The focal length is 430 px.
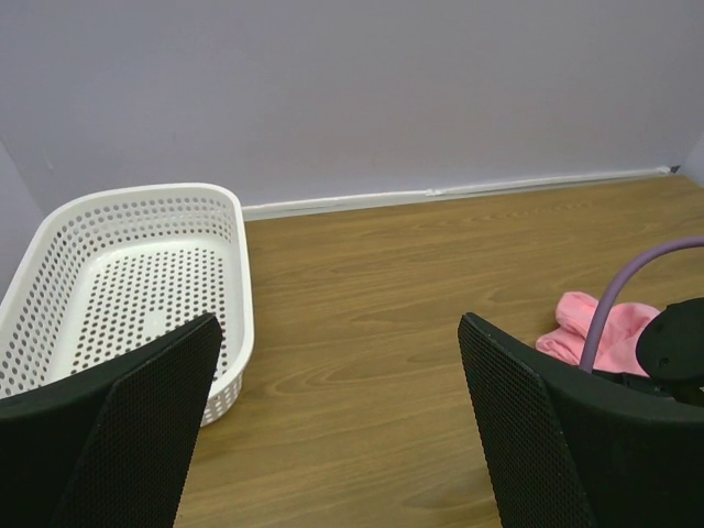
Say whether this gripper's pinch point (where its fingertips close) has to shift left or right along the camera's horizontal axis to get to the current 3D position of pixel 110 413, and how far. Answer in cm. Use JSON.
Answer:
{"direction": "left", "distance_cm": 4.2}

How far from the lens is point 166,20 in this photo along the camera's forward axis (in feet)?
1.68

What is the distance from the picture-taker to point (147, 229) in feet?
1.99

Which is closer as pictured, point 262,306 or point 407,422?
point 407,422

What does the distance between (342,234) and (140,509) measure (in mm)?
582

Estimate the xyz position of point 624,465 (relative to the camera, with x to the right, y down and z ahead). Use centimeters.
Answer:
(3.8, 2.7, 5.9)

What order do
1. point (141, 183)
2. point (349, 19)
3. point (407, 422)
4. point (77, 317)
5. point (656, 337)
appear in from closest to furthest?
point (656, 337)
point (407, 422)
point (77, 317)
point (349, 19)
point (141, 183)

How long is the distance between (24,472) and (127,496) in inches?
1.28

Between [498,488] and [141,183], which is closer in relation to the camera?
[498,488]

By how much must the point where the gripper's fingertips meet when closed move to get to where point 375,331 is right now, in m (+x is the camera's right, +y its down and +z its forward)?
(0.031, 0.059, 0.380)

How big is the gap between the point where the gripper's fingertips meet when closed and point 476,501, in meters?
0.33

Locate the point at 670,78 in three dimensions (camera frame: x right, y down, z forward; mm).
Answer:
(552, -335, 746)

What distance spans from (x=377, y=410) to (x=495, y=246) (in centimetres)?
33.8

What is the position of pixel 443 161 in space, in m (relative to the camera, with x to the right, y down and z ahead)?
(0.154, -0.189, 0.746)

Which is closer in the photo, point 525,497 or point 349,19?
point 525,497

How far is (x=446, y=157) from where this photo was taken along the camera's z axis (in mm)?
743

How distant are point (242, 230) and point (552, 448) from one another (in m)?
0.48

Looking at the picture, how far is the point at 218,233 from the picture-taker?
0.62m

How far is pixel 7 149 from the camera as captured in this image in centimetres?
56.1

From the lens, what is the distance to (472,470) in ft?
1.34

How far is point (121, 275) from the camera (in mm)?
572

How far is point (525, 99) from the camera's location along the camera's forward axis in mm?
704

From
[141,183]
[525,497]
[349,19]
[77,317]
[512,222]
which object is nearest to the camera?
[525,497]

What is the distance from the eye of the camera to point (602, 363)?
49.5cm

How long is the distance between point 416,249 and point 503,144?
0.27m

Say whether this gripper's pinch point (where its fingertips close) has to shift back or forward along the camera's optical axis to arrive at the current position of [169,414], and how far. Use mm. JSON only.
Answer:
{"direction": "back", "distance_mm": 39}

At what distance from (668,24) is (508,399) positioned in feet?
2.78
